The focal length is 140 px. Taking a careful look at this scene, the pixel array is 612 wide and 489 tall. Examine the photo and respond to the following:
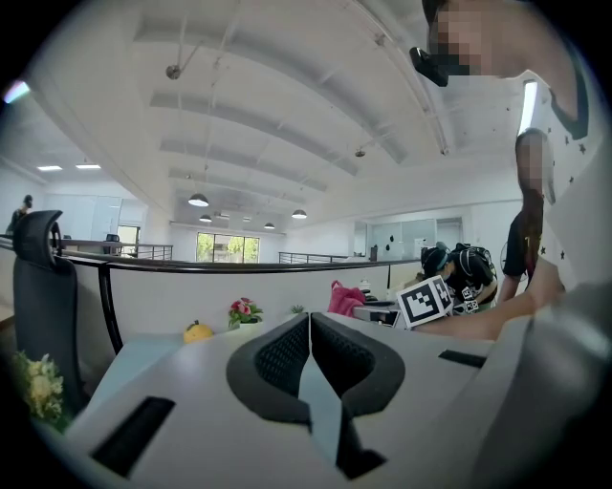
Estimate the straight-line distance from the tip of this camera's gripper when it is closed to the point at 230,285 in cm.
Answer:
49.5

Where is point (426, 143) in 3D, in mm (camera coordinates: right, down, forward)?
(2652, -2216, 2281)

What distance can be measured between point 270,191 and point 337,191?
241.0 cm

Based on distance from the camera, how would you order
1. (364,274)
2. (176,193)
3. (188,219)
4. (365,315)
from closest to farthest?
(365,315)
(364,274)
(176,193)
(188,219)

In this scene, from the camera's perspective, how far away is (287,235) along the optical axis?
19.555 ft

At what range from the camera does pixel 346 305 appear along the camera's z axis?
1.087 feet

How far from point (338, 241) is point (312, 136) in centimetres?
327.0

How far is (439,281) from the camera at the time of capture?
19.3 centimetres

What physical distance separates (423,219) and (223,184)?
656.9 centimetres

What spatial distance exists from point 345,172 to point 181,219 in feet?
19.901

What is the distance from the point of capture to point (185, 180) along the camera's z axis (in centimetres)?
358.3

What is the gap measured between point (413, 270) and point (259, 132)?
12.981 feet

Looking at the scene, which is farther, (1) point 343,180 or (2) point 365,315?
(1) point 343,180

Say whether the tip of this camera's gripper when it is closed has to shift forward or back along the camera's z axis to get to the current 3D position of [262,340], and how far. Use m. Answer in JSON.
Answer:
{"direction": "back", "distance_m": 0.047}

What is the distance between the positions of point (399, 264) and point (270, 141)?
3.628 metres

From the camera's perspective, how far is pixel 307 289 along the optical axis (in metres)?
0.694

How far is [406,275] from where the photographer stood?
1588 millimetres

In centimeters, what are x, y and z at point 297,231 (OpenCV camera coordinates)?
(-37.2, -47.2, 595.8)

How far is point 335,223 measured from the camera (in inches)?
198.13

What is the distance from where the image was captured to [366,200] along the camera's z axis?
404.1 cm

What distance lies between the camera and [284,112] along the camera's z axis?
7.217 feet

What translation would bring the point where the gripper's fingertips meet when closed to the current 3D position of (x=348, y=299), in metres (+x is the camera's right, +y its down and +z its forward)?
(0.097, 0.089, 0.232)

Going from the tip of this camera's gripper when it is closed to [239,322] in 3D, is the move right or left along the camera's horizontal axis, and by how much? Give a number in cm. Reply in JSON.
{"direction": "left", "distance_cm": 24.3}

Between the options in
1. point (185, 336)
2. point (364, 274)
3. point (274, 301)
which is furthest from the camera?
point (364, 274)

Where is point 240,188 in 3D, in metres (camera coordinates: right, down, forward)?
(-2.254, -1.853, 4.492)

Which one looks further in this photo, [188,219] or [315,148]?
[188,219]
